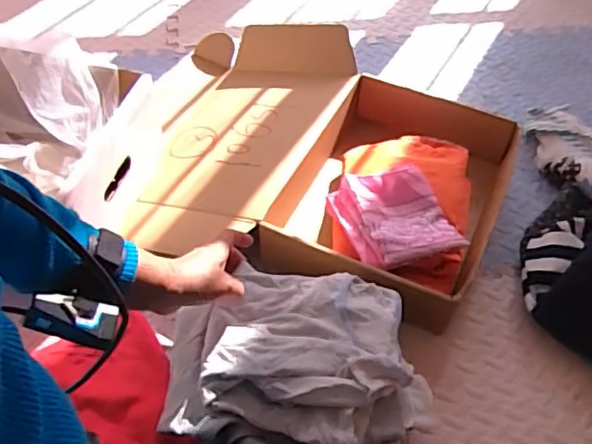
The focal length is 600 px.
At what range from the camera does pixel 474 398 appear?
2.350ft

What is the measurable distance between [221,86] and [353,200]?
401mm

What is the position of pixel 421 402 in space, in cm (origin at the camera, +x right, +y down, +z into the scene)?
(14.0, 20.0, 66.4)

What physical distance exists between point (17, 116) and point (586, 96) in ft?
3.16

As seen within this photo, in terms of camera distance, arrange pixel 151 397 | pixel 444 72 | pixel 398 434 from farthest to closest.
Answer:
pixel 444 72, pixel 151 397, pixel 398 434

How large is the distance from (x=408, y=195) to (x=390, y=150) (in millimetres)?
116

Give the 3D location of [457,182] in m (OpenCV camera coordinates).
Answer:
(0.234, -0.057, 0.867)

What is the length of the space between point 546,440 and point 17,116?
2.779ft

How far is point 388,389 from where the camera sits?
1.984 ft

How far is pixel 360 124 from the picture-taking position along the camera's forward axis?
1024mm

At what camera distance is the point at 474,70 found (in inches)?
45.12

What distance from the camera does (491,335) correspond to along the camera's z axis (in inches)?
30.41

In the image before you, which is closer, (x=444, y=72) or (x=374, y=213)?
(x=374, y=213)

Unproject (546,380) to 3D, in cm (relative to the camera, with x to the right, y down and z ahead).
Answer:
(30.6, 19.4, 73.2)

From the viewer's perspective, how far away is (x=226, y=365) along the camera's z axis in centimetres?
58.5

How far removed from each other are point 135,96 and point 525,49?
790 mm

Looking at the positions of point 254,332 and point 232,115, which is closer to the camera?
point 254,332

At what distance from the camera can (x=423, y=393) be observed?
667mm

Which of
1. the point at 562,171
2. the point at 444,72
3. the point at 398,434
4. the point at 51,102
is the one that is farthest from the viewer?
the point at 444,72

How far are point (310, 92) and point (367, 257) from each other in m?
0.35

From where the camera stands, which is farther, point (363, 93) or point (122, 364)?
point (363, 93)

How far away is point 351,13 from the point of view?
125.1 centimetres

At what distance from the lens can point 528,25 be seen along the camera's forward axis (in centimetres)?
124.6
